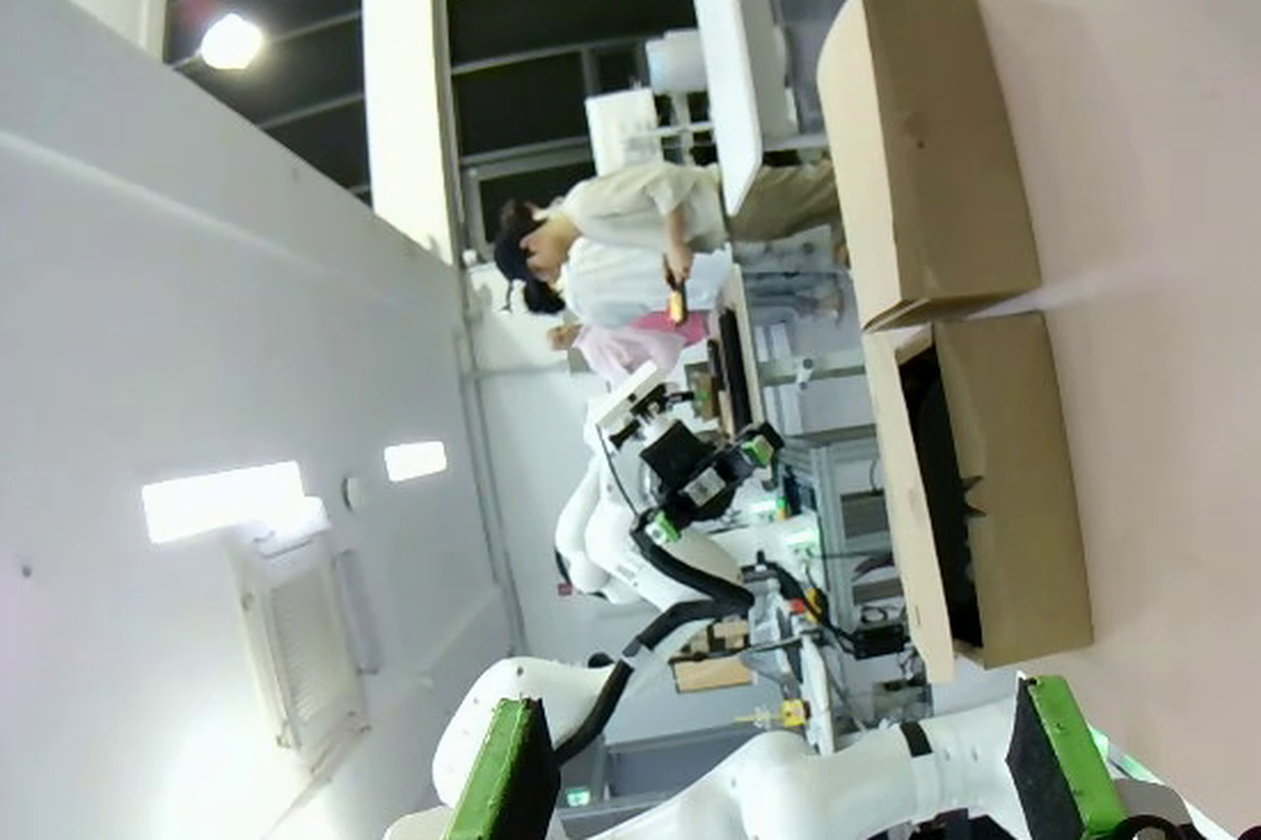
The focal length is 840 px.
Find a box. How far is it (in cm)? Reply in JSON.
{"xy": [982, 506], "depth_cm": 55.7}
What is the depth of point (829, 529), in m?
2.29
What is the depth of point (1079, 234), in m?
0.48
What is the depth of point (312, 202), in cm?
316.7
